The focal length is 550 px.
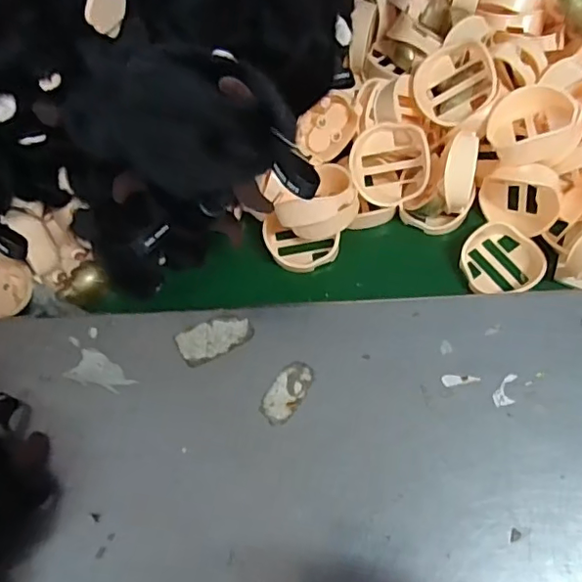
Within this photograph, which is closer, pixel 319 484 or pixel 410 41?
pixel 319 484

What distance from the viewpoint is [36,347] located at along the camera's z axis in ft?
1.208

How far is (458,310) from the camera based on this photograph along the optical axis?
1.165ft

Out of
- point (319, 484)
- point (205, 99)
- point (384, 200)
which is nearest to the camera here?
point (205, 99)

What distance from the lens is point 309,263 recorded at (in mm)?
411

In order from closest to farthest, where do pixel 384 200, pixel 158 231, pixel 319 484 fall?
pixel 319 484 < pixel 158 231 < pixel 384 200

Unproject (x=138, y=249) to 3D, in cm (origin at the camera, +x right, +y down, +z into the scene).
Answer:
(-9.2, -2.4, 34.7)

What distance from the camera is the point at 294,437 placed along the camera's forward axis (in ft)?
1.085

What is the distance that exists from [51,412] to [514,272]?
1.074ft

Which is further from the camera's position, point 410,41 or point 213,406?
point 410,41

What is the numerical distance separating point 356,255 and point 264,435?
0.168 meters

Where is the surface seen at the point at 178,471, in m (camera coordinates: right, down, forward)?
(-0.068, 0.111, 0.330)

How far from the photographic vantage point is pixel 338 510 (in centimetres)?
30.9

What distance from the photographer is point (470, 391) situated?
0.332 m

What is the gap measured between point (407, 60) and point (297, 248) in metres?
0.169

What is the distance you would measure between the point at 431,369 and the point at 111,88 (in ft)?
0.796

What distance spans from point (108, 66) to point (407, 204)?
210 mm

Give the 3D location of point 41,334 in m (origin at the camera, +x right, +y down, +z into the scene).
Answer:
(-0.162, 0.030, 0.371)

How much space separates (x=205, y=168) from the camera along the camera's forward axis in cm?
30.7

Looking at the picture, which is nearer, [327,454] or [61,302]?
[327,454]

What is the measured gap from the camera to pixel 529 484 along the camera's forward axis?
0.304 metres

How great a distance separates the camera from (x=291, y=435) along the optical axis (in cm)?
33.1

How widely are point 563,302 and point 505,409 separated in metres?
0.086
